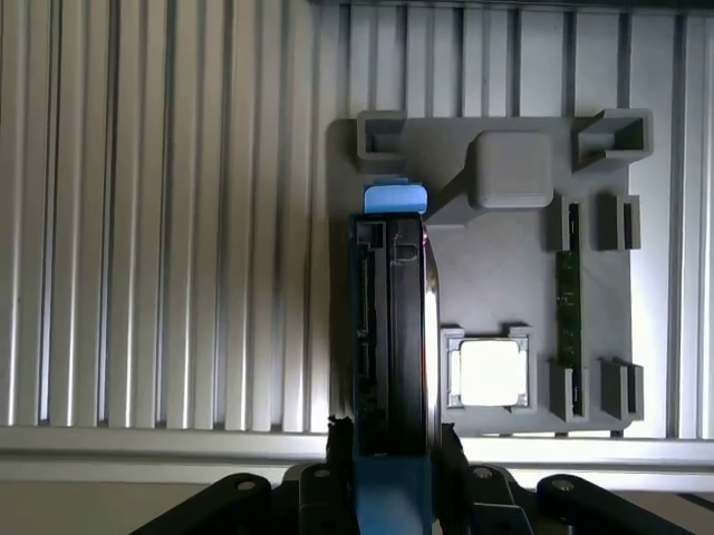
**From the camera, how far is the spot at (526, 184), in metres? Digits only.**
0.158

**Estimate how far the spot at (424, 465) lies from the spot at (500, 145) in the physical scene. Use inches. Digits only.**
4.4

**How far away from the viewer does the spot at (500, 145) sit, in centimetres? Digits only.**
15.8

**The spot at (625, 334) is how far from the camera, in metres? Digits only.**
0.296

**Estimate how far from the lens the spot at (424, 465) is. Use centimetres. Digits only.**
11.4

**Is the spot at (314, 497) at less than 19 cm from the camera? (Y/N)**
Y

